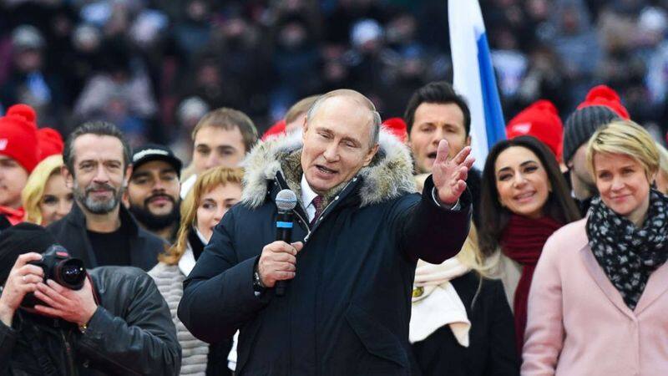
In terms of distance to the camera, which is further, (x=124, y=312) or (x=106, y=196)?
(x=106, y=196)

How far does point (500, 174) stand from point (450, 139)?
2.11 feet

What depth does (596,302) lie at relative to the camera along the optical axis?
1300cm

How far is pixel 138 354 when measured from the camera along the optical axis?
1191 cm

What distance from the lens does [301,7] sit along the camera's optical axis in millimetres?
35125

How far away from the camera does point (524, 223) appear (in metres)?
14.5

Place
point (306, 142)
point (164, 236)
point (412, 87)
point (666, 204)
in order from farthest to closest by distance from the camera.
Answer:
point (412, 87) → point (164, 236) → point (666, 204) → point (306, 142)

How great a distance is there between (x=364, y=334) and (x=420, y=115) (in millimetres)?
5066

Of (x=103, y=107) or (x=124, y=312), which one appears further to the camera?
(x=103, y=107)

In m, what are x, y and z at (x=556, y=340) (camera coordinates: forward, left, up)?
(13.16, -1.01, -0.69)

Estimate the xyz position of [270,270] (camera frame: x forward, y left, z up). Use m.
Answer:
(10.48, 0.23, -0.30)

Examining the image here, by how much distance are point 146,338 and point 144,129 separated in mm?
21155

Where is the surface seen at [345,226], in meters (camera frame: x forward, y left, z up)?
(10.99, -0.04, -0.14)

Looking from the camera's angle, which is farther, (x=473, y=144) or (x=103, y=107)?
(x=103, y=107)

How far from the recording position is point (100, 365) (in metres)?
12.0

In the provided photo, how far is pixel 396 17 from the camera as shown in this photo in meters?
35.5

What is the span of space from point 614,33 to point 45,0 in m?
6.95

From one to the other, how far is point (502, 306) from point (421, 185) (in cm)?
71

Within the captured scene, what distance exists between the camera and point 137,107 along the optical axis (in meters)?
33.5

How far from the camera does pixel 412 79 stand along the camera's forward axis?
105 feet

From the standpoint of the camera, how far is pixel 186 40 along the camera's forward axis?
3569 centimetres

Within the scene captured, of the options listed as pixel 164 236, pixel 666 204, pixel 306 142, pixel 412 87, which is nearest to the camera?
pixel 306 142

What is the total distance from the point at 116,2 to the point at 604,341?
23.8m
